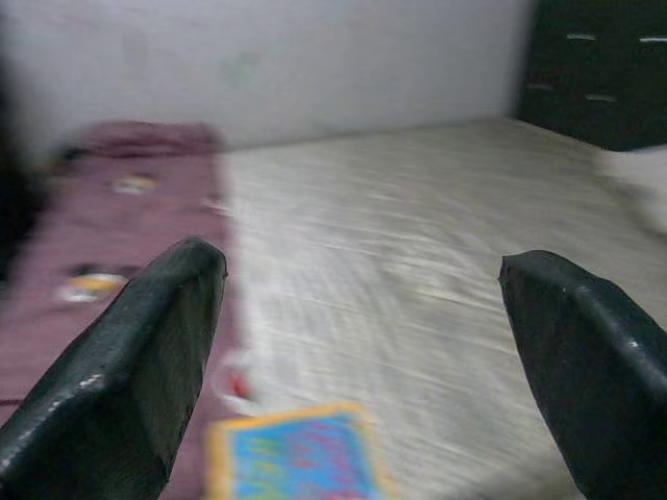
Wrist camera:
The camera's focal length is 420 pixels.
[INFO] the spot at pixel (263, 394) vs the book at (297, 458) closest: the book at (297, 458)
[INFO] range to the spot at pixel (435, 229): 93.5 cm
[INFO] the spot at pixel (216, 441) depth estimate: 48.7 cm
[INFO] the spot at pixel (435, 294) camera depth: 73.9 cm
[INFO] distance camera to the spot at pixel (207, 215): 98.6 cm
